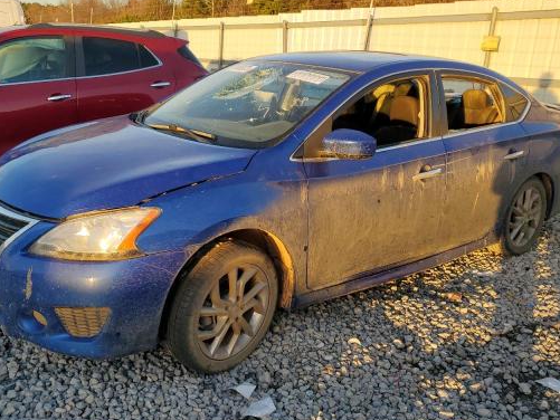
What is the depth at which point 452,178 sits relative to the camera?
12.4 ft

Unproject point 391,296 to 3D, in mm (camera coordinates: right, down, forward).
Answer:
(804, 624, 3911)

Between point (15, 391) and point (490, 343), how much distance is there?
274cm

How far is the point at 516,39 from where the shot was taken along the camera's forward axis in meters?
10.1

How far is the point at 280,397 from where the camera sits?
9.16 ft

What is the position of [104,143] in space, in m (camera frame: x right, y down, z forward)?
(-1.02, -0.39, 3.19)

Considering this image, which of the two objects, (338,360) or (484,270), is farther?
(484,270)

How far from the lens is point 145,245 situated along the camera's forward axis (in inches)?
98.5

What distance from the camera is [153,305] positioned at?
8.44 feet

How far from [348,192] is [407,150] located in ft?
2.08

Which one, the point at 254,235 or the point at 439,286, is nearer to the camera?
the point at 254,235

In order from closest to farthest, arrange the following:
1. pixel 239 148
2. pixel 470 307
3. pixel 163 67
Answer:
pixel 239 148 → pixel 470 307 → pixel 163 67

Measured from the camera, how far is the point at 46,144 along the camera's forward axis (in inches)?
131

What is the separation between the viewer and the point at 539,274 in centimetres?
449

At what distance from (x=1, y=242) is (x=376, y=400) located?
203 cm

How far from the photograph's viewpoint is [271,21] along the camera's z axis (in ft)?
53.4

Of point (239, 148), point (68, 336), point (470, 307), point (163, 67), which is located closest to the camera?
point (68, 336)

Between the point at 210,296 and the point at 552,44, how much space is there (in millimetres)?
9249

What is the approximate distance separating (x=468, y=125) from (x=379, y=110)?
857 millimetres

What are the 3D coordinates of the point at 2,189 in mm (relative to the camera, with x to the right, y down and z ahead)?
(-1448, -108, 2859)

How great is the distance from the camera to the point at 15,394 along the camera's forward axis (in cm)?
265

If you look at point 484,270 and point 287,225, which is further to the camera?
point 484,270

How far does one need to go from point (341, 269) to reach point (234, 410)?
1080 millimetres
